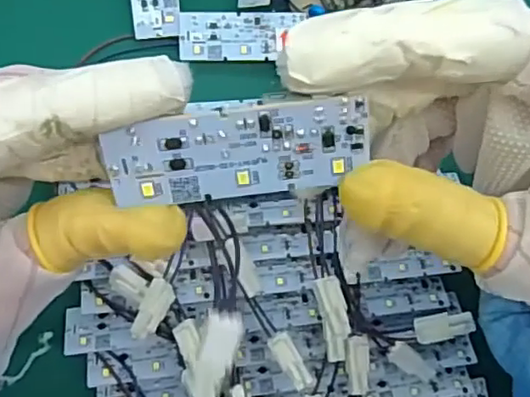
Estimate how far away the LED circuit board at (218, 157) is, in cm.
14.9
